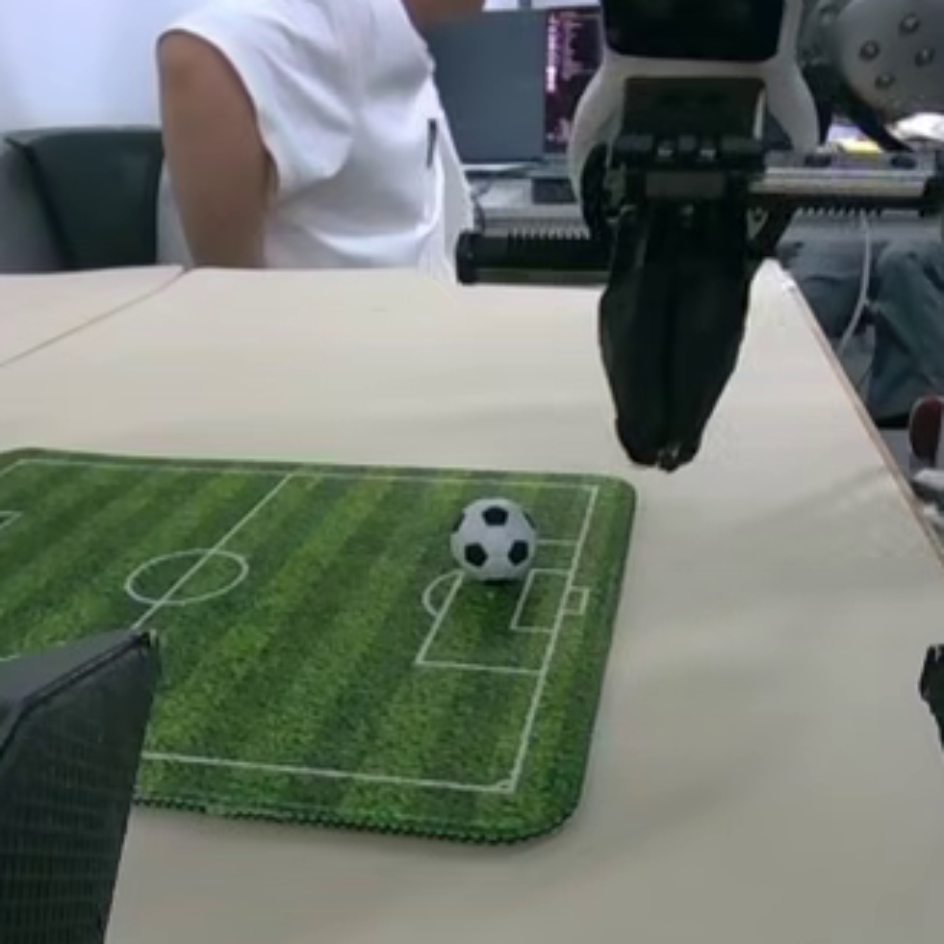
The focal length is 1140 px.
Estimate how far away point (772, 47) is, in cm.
26.3
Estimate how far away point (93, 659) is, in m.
0.086
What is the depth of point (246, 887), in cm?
19.6
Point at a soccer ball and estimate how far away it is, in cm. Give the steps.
Pixel: (497, 538)
Opposite edges: (451, 541), (535, 541)
Size in pixels = 535 − 451 = 84 px
Actual size ≈ 2.2 cm
Depth = focal length × actual size ÷ size in pixels = 1140 × 2.2 ÷ 84 = 29.9 cm
